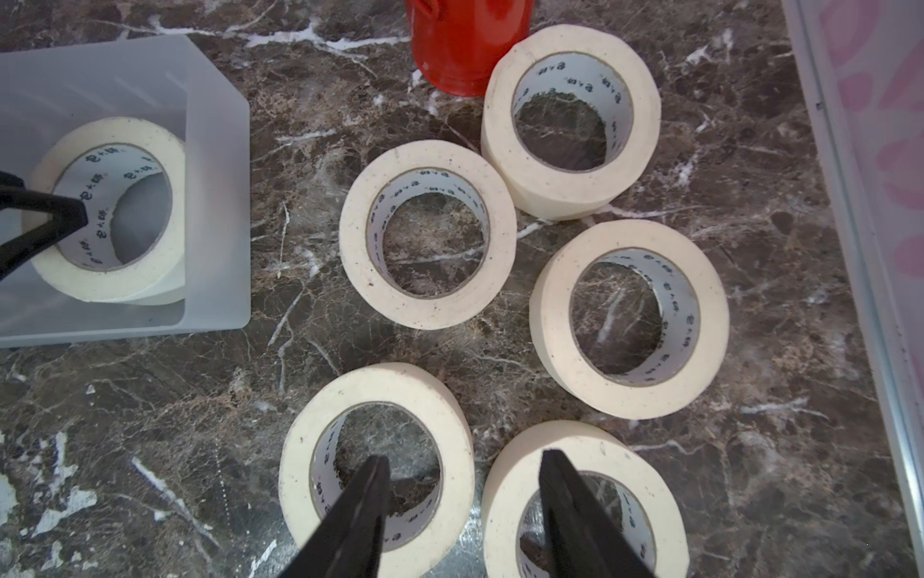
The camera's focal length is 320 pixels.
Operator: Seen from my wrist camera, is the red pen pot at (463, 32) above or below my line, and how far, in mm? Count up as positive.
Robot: 131
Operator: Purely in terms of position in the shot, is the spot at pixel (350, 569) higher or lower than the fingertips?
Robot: lower
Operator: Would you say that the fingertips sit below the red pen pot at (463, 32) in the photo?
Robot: yes
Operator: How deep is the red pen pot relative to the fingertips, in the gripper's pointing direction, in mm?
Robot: 182
